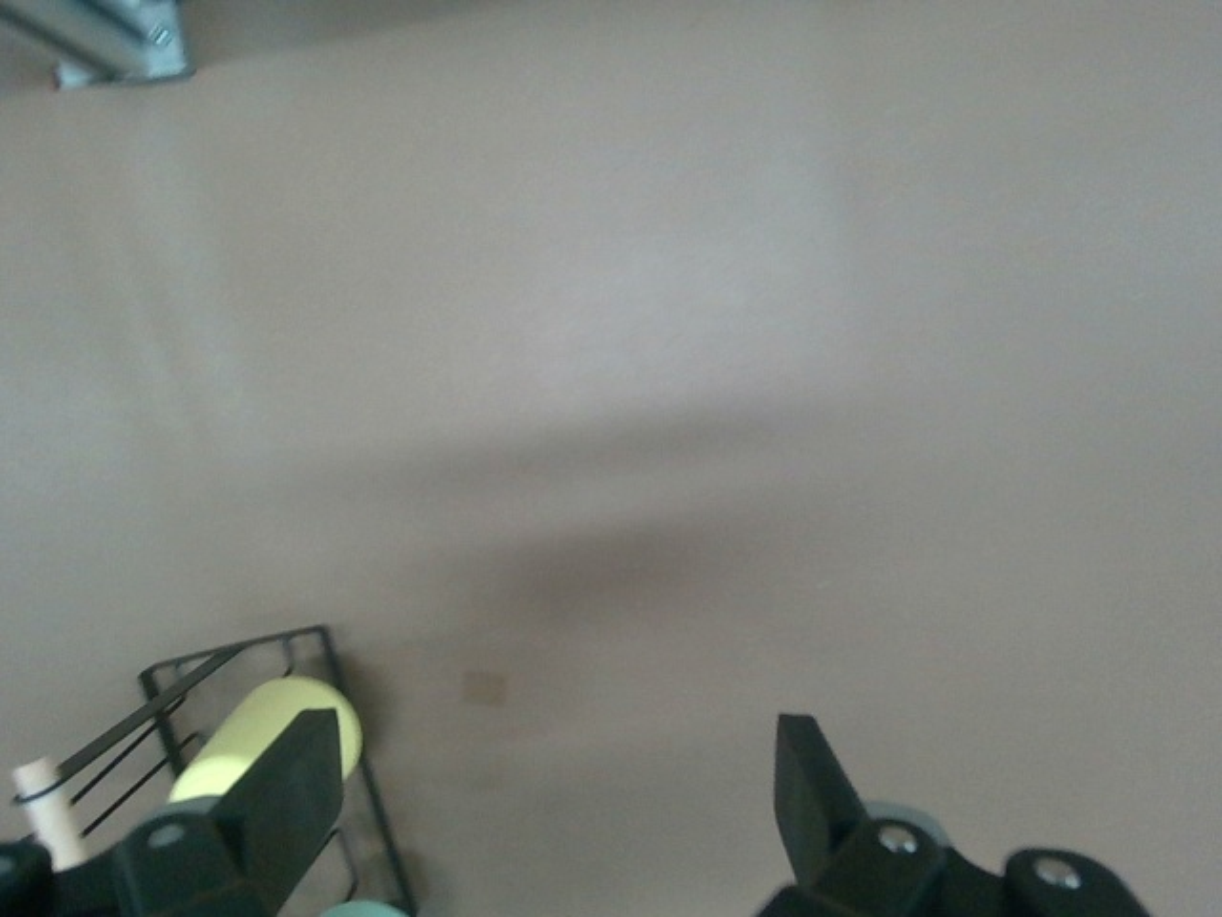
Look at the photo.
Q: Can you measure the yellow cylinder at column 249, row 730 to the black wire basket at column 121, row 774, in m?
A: about 0.206m
